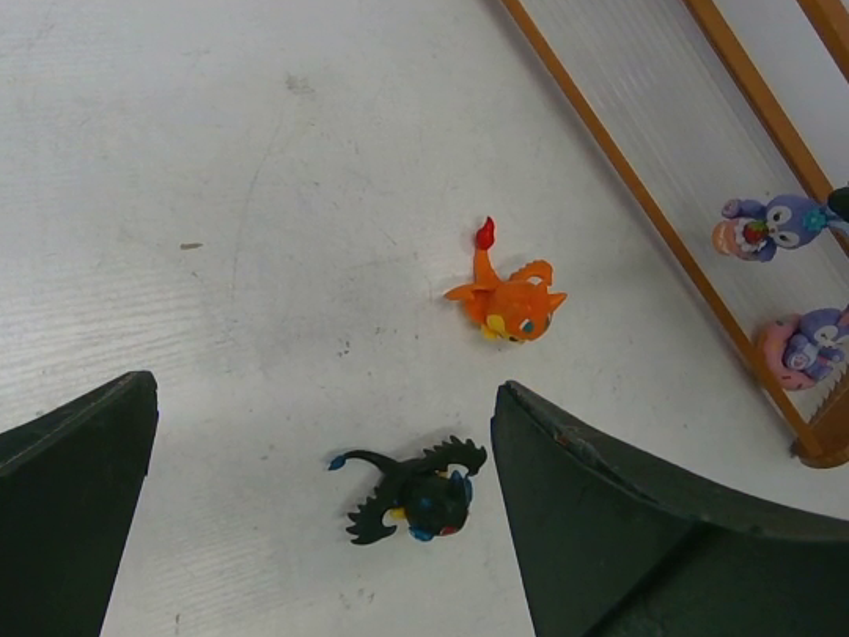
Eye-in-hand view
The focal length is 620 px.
1. Hey, are your fingertips off to the left of the orange toy @ column 511, row 309?
[1] No
[2] Yes
[2] Yes
2. Would you say my fingertips are to the left of the small purple toy @ column 788, row 222?
[1] Yes
[2] No
[1] Yes
3. Looking across the image horizontally, which side of the black winged toy @ column 428, row 494 are the gripper fingers on?
[1] left
[2] right
[1] left
4. Hey, in this wrist-cam shot, is the black winged toy @ column 428, row 494 down or up from the small purple toy @ column 788, row 222?
[1] down
[2] up
[1] down
5. I need the image direction: is the orange toy @ column 511, row 309 up or down from the black winged toy @ column 428, row 494 in this shot?
[1] down
[2] up
[2] up
6. Would a 2.6 cm advance along the gripper axis leave the fingertips short of the level of the black winged toy @ column 428, row 494?
[1] No
[2] Yes
[2] Yes
